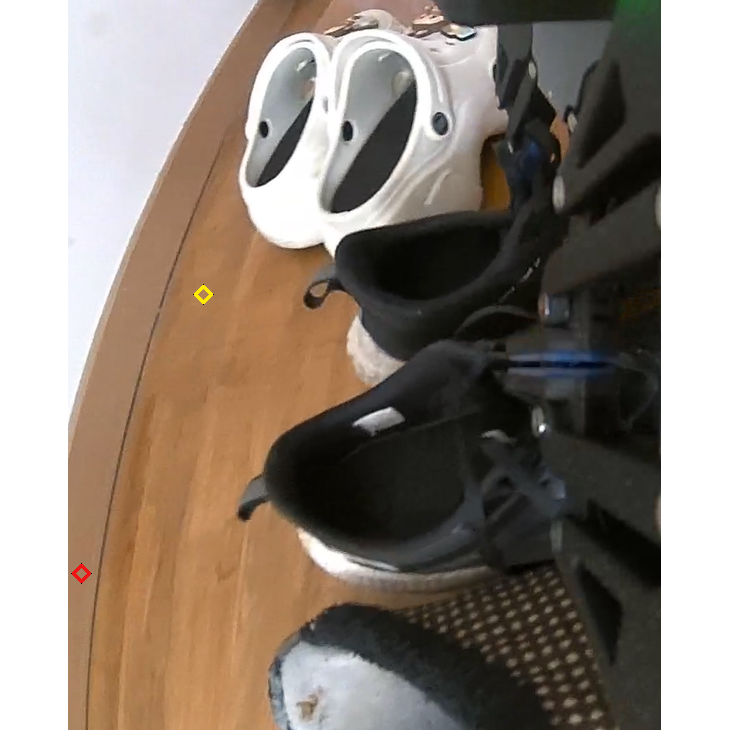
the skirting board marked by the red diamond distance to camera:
348 mm
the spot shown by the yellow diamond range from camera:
435 mm
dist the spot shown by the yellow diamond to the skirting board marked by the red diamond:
265 mm
